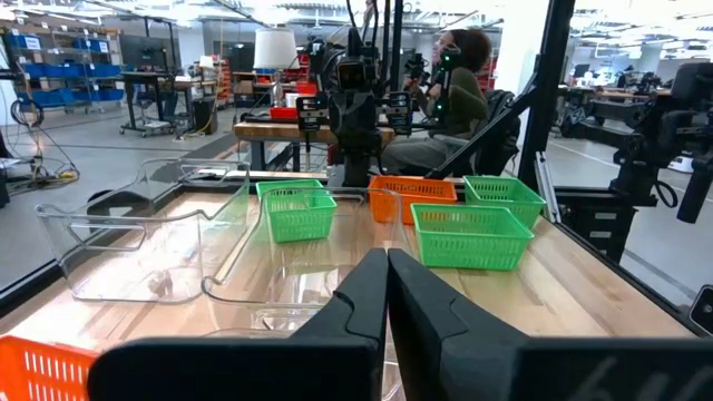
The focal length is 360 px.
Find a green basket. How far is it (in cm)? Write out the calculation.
Position in the image: (474, 237)
Edge pixels: (416, 234), (530, 240)
Size in pixels = √((530 − 416)² + (240 − 234)²) = 114 px
True size ≈ 14.9 cm
Distance = focal length × true size / size in pixels = 360 × 14.9 / 114 = 47.1 cm
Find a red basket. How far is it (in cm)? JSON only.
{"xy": [419, 191], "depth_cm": 70.5}
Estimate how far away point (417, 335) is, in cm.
7.3
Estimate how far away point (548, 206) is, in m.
0.70
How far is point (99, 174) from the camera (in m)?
3.55
